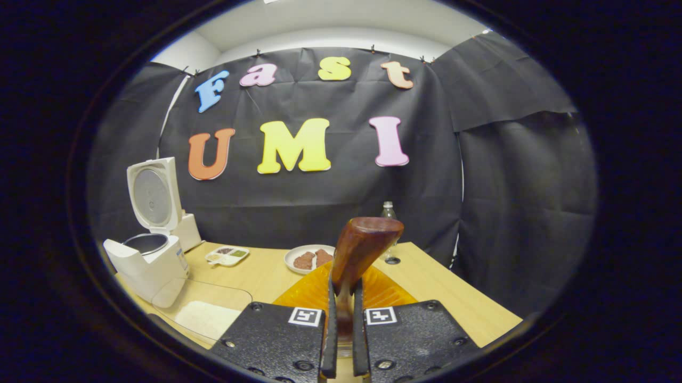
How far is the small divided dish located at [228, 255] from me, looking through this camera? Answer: I'd say 494 millimetres.
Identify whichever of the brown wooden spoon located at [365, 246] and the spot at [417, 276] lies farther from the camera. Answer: The farther one is the spot at [417, 276].
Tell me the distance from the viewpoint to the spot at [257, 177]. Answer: Around 715 millimetres.
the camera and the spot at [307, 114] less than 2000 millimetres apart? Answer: yes
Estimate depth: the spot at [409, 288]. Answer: It's 348 millimetres away.
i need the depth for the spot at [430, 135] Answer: I'd say 772 millimetres.
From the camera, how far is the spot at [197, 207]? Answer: Roughly 603 millimetres from the viewpoint.
